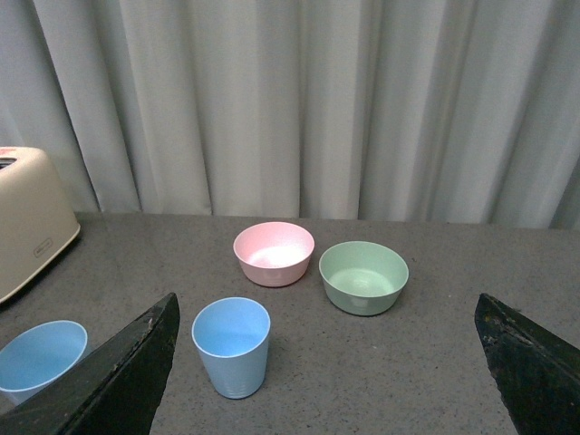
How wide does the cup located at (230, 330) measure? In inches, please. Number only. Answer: 2.8
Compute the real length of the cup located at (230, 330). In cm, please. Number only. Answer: 10.1
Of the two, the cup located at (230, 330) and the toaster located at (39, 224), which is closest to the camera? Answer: cup
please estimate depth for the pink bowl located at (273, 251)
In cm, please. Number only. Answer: 59.5
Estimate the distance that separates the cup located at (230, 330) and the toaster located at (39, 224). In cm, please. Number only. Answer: 35.6
